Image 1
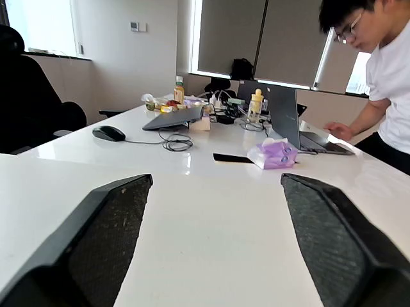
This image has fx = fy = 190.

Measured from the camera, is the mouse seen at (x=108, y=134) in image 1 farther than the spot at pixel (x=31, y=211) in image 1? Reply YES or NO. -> YES
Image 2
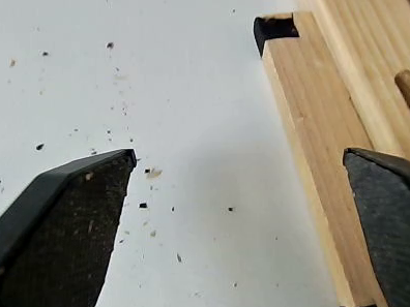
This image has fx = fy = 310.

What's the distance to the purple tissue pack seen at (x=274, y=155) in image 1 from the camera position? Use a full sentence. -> The purple tissue pack seen at (x=274, y=155) in image 1 is at a depth of 57 centimeters.
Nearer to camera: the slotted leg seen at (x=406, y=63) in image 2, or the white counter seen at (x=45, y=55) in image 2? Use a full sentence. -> Of the slotted leg seen at (x=406, y=63) in image 2 and the white counter seen at (x=45, y=55) in image 2, the shallower in depth is the slotted leg.
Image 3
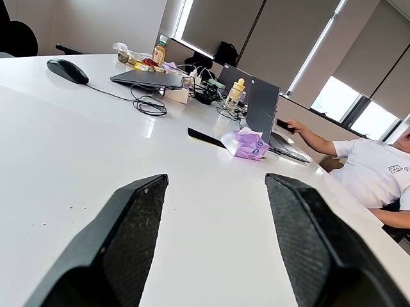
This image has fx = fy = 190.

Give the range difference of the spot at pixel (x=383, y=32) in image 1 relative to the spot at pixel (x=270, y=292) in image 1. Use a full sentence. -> The range offset of the spot at pixel (x=383, y=32) in image 1 beyond the spot at pixel (x=270, y=292) in image 1 is 51 centimeters.
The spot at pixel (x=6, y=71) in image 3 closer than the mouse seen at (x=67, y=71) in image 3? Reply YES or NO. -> YES
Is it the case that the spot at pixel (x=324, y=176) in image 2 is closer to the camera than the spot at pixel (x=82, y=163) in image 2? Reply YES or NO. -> NO
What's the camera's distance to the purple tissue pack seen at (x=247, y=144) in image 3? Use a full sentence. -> In camera coordinates, the purple tissue pack seen at (x=247, y=144) in image 3 has a depth of 58 centimeters.
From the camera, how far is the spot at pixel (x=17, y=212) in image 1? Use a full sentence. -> In camera coordinates, the spot at pixel (x=17, y=212) in image 1 has a depth of 30 centimeters.
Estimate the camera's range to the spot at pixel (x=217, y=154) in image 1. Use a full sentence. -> In camera coordinates, the spot at pixel (x=217, y=154) in image 1 has a depth of 63 centimeters.
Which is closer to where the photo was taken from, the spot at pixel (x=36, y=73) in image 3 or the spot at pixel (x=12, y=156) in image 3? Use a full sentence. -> Of the spot at pixel (x=36, y=73) in image 3 and the spot at pixel (x=12, y=156) in image 3, the camera is closer to the spot at pixel (x=12, y=156) in image 3.
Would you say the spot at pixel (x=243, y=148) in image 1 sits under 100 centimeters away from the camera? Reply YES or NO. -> YES
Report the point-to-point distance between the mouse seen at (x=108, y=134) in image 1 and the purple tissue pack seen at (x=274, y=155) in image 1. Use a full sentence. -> The distance from the mouse seen at (x=108, y=134) in image 1 to the purple tissue pack seen at (x=274, y=155) in image 1 is 53 centimeters.
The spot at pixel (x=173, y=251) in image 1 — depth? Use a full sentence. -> The spot at pixel (x=173, y=251) in image 1 lies at roughly 27 centimeters from the camera.
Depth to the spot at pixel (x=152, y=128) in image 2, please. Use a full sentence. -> The spot at pixel (x=152, y=128) in image 2 is at a depth of 13 centimeters.
